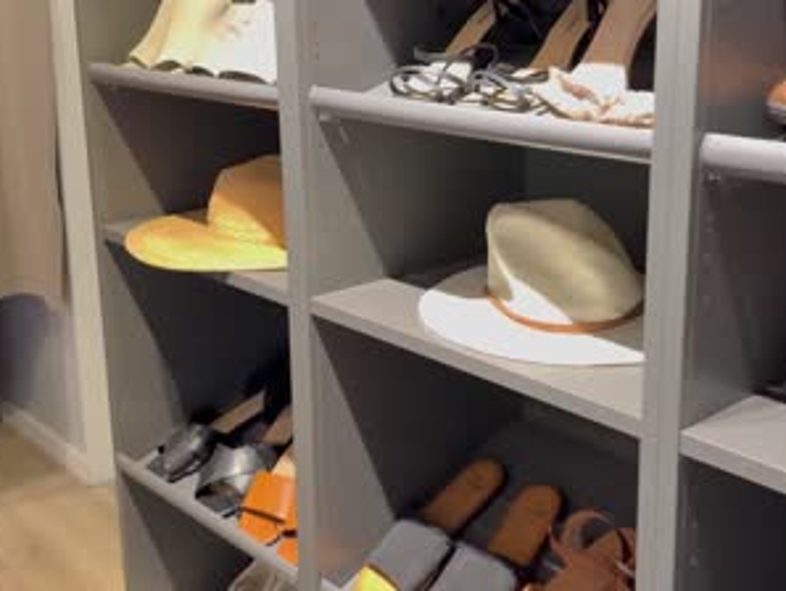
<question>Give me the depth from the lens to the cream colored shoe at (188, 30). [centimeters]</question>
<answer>Approx. 232 centimeters.</answer>
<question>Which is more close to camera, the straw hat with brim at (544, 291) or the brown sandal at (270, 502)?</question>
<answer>The straw hat with brim.</answer>
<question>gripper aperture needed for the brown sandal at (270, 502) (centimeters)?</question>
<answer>Approx. 8 centimeters.</answer>
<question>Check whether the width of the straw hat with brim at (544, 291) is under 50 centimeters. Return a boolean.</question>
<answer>True</answer>
